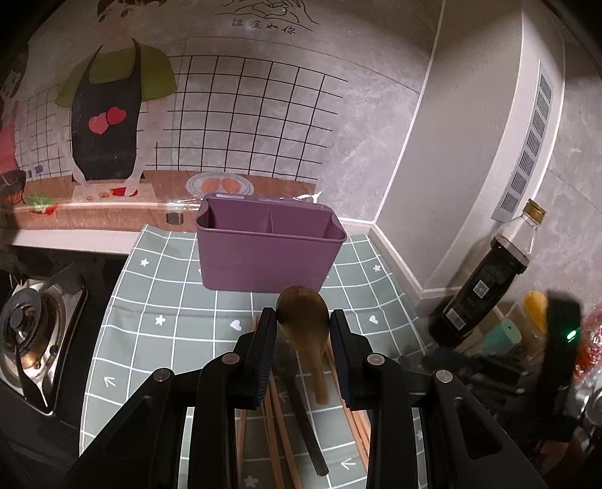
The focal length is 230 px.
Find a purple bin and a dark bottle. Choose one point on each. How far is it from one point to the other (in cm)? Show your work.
Purple bin: pixel (256, 243), depth ≈ 26.8 cm
Dark bottle: pixel (450, 333), depth ≈ 29.6 cm
Offset in the image plane ≈ 32.0 cm
Depth offset = 29.6 − 26.8 = 2.8 cm
Total distance = √(offset in the image plane² + depth offset²) = √(32.0² + 2.8²) = 32.1 cm
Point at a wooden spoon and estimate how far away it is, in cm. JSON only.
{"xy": [301, 311], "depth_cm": 12.6}
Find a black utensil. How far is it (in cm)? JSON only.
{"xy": [285, 365], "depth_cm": 24.5}
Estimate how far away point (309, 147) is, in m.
0.351
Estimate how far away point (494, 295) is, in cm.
23.2
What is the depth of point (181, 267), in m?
0.325
